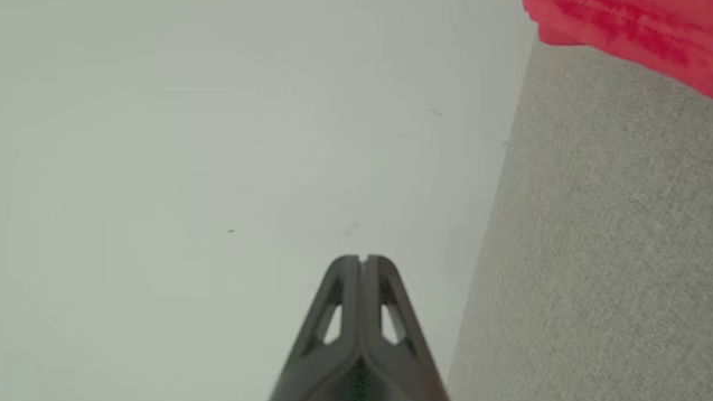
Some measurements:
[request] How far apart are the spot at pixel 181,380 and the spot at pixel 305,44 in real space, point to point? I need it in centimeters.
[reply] 29.7cm.
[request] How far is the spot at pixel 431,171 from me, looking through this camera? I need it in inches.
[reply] 16.0in.
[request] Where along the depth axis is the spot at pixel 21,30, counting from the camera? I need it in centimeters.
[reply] 39.3cm.
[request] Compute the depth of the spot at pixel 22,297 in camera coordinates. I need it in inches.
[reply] 18.0in.
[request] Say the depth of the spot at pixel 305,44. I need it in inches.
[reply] 15.1in.
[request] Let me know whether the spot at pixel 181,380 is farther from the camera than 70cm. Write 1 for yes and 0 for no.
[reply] 0
